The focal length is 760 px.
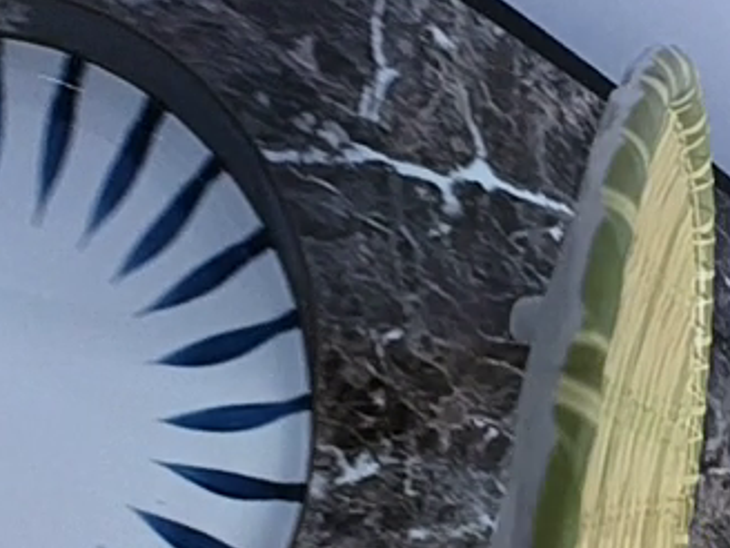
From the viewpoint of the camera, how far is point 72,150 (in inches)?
8.57

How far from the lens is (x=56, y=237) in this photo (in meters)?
0.213

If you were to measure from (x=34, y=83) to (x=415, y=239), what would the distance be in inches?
6.73

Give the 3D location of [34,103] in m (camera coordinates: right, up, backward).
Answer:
(-0.100, 0.050, -0.211)

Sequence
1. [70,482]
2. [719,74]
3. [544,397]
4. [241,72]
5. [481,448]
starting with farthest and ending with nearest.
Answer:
[719,74] → [481,448] → [241,72] → [70,482] → [544,397]

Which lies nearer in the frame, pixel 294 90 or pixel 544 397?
pixel 544 397

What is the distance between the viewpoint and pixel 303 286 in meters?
0.255

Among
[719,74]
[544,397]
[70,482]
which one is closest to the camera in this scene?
[544,397]

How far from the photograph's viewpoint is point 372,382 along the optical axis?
0.300m

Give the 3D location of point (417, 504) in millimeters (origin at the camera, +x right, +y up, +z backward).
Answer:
(20, -95, -306)

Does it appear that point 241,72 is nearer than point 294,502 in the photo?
No

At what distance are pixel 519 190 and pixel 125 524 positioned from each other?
245 mm

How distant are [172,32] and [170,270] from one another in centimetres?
9.2

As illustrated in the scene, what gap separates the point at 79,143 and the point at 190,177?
3.8 cm

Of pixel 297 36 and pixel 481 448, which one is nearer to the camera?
pixel 297 36

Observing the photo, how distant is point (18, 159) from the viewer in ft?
0.680

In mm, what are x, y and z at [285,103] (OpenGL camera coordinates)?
(-31, 66, -291)

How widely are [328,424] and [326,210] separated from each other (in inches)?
3.23

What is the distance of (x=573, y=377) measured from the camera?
66mm

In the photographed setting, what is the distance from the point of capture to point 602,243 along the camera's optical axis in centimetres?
7.3

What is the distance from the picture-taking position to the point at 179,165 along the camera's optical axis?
0.237 metres

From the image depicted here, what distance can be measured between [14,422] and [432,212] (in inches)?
7.77

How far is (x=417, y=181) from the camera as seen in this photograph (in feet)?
1.075
